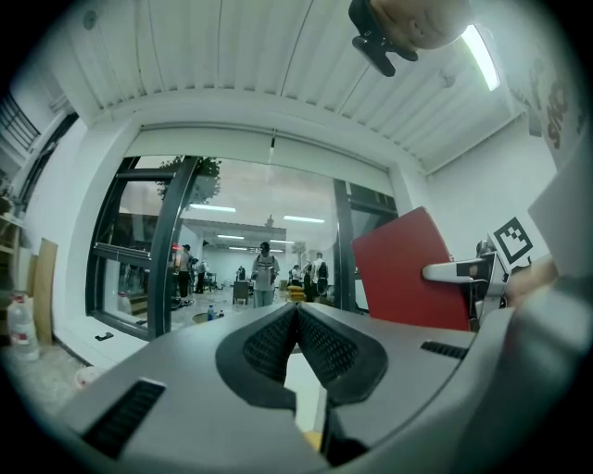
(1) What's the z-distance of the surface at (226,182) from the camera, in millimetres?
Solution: 1444
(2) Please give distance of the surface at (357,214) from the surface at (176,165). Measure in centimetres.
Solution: 217.0
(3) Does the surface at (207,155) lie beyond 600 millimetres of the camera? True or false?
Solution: true
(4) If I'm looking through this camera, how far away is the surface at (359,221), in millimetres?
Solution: 1645
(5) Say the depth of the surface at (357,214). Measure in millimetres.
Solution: 1670
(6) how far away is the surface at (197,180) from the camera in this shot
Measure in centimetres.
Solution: 136.0
